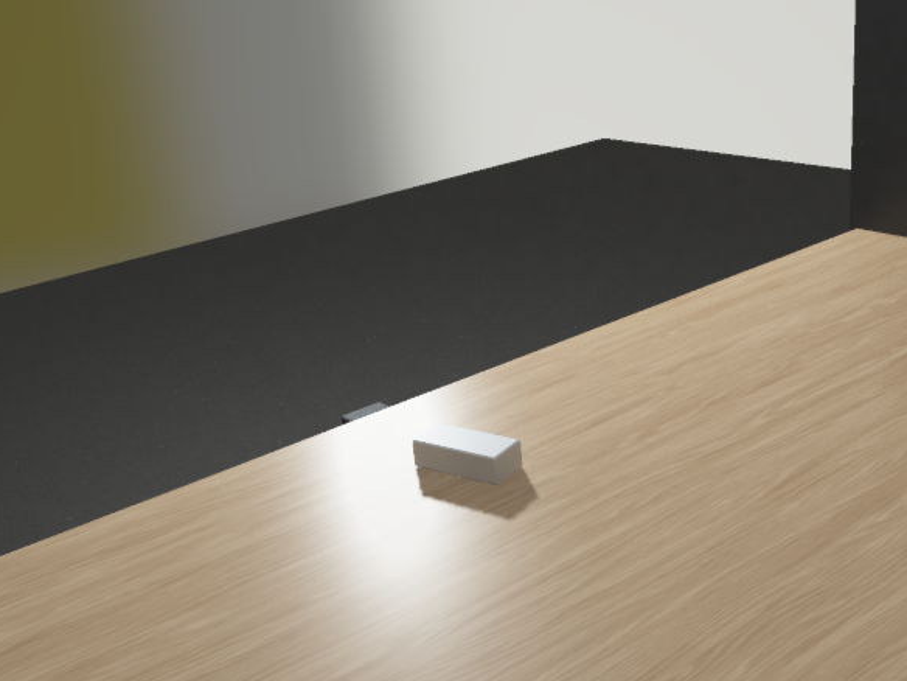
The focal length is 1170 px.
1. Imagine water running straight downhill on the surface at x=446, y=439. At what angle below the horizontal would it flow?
2°
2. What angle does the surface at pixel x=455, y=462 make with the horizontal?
90°
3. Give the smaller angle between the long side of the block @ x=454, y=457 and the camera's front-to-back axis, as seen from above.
52°
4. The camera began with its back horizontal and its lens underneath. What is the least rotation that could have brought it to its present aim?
70°
